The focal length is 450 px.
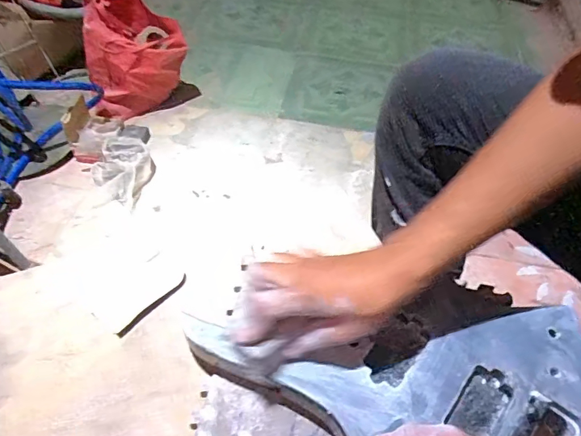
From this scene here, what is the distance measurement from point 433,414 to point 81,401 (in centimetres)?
32.6

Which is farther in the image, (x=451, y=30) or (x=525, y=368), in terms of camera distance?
(x=451, y=30)

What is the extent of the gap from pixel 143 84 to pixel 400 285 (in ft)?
3.633

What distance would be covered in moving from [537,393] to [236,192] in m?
0.872

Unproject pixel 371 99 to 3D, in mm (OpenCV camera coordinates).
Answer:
(258, -378, 1445)

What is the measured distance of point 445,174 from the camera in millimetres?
475

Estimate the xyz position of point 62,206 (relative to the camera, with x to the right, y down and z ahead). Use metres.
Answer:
(-0.556, -0.027, 1.096)

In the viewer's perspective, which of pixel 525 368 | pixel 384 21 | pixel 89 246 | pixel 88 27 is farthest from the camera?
pixel 384 21

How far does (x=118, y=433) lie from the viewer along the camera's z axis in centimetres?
41.5

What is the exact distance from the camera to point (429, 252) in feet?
1.190

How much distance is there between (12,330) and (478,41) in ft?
6.312

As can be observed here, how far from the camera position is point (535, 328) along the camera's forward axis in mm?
441

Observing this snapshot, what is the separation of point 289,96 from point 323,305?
45.50 inches

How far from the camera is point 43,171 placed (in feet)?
3.829

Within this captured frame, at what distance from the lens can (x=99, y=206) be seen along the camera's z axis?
107.0cm

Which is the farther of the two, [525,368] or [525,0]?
[525,0]

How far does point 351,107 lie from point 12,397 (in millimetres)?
1211

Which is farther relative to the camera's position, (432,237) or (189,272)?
(189,272)

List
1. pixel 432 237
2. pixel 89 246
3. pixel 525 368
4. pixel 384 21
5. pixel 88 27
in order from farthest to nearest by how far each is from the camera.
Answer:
pixel 384 21, pixel 88 27, pixel 89 246, pixel 525 368, pixel 432 237

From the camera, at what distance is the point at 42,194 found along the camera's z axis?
1.138m

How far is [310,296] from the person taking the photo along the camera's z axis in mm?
369

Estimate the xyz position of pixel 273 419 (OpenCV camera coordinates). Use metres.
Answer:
(-0.016, 0.187, 0.419)

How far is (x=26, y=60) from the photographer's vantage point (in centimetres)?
128.2
